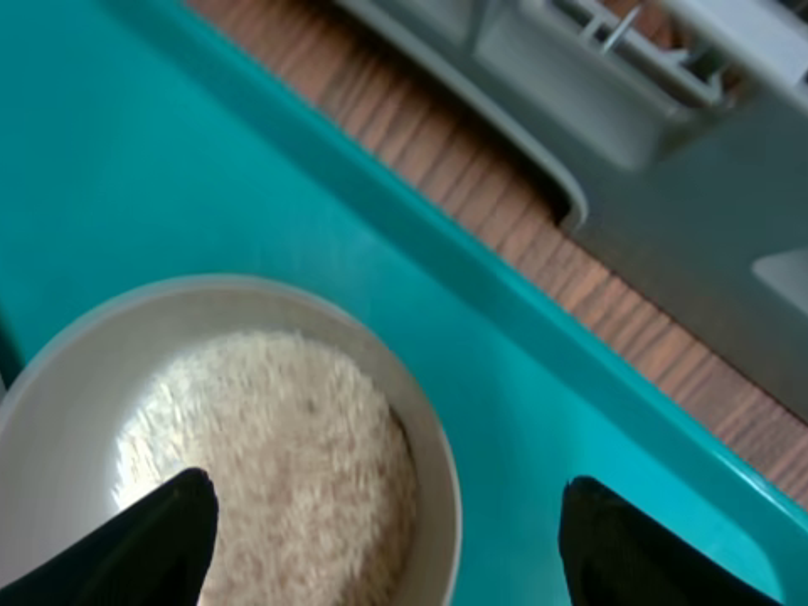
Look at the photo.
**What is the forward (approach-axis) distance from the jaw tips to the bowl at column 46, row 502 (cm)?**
I'd say 3.9 cm.

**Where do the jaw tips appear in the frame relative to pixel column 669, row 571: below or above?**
In the frame, the jaw tips are above pixel column 669, row 571.

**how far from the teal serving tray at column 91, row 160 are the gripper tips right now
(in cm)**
Distance is 15.9 cm.

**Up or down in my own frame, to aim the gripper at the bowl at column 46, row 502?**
In the gripper frame, pointing straight at the bowl at column 46, row 502 requires the gripper to move down.

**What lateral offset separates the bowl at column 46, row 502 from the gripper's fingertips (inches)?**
Should be 3.7 in left.

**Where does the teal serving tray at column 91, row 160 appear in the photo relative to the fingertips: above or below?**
The teal serving tray at column 91, row 160 appears above the fingertips in the photo.

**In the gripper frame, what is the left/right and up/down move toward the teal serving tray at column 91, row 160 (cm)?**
Move the gripper 10.2 cm left and 3.5 cm up.

